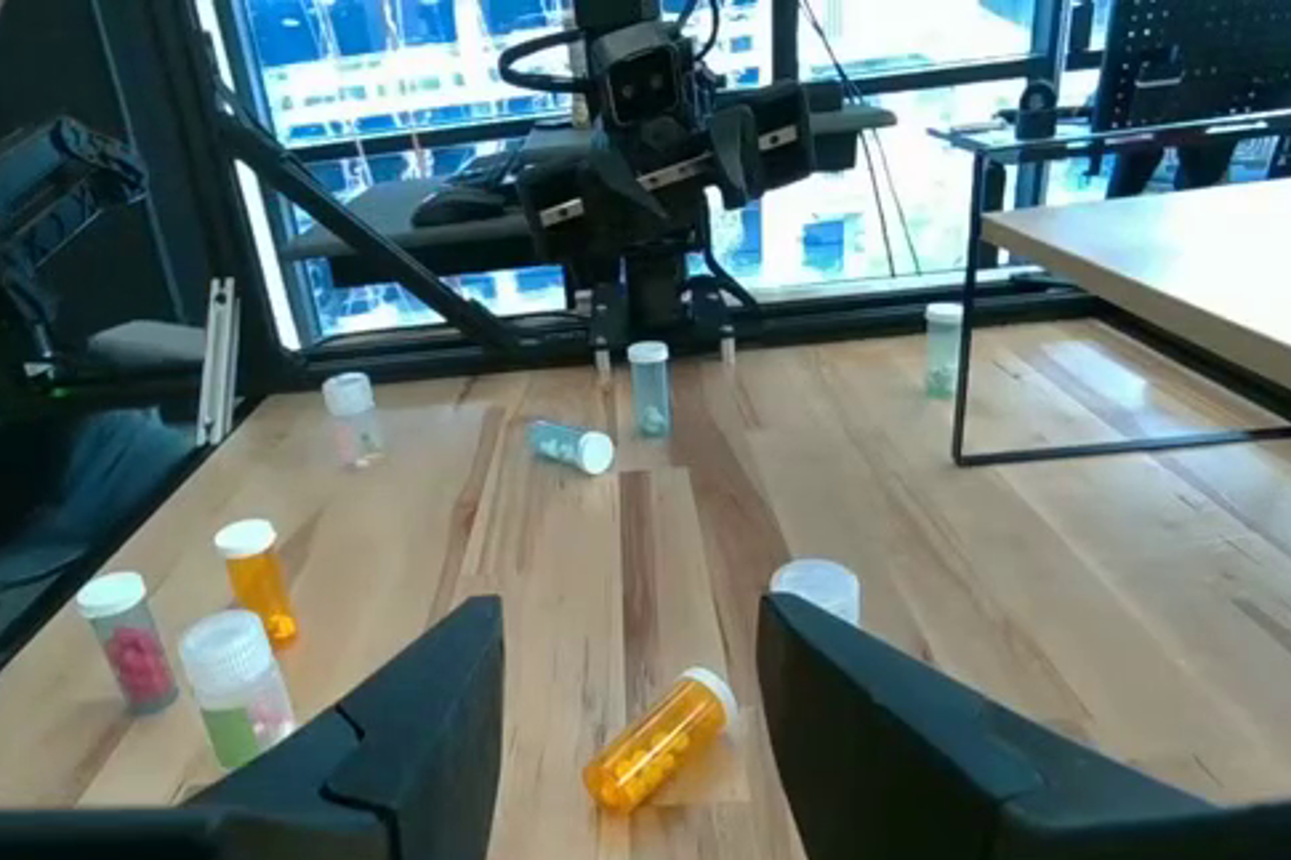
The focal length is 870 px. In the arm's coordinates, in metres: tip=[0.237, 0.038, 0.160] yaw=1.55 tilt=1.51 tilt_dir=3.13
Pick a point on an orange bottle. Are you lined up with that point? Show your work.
Orange bottle: pixel (661, 744)
Spot straight below the gripper: below the image
Gap right in the image ≈ 0.009 m
Gap up in the image ≈ 0.158 m
Image right, in the arm's axes = (cos(yaw), sin(yaw)) = (cos(1.55), sin(1.55)) = (0.021, 1.000)
Image up, in the arm's axes = (-sin(yaw), cos(yaw)) = (-1.000, 0.021)
Move = gap right × image right + gap up × image up = 0.009 × (0.021, 1.000) + 0.158 × (-1.000, 0.021) = (-0.158, 0.012) m
Goal = tip + move = (0.237, 0.038) + (-0.158, 0.012) = (0.079, 0.050) m
Length of the move = √((-0.158)² + 0.012²) = 0.158 m
Lined up (within 0.02 m)? 0.158 ≥ 0.02, so no
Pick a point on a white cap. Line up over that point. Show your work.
White cap: pixel (115, 589)
Spot straight below the gripper: below the image
Gap right in the image ≈ -0.216 m
Gap up in the image ≈ 0.226 m
Image right, in the arm's axes = (cos(yaw), sin(yaw)) = (cos(1.55), sin(1.55)) = (0.021, 1.000)
Image up, in the arm's axes = (-sin(yaw), cos(yaw)) = (-1.000, 0.021)
Move = gap right × image right + gap up × image up = -0.216 × (0.021, 1.000) + 0.226 × (-1.000, 0.021) = (-0.231, -0.211) m
Goal = tip + move = (0.237, 0.038) + (-0.231, -0.211) = (0.006, -0.173) m
Length of the move = √((-0.231)² + (-0.211)²) = 0.313 m
Lined up already (within 0.02 m)? 0.313 ≥ 0.02, so no
